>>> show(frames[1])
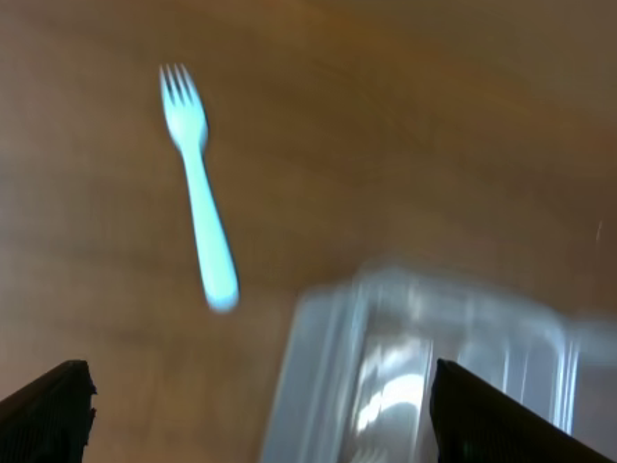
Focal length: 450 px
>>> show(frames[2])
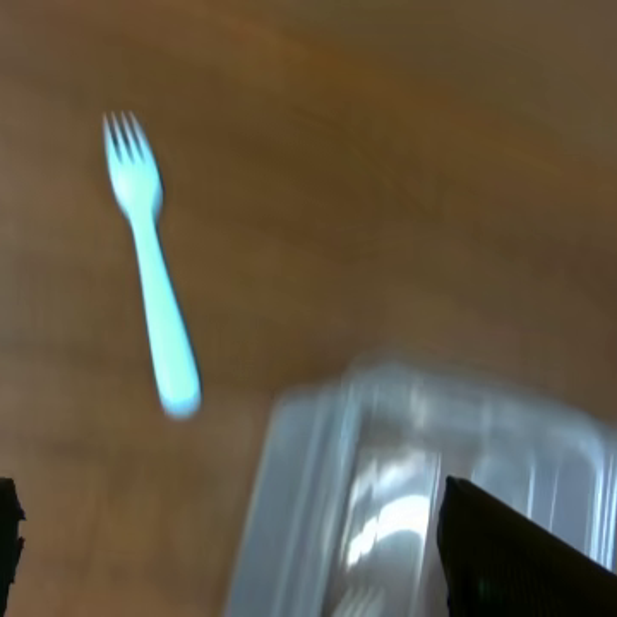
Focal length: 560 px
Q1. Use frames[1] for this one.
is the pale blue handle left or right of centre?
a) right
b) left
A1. b)

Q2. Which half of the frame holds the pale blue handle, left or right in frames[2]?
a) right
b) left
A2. b)

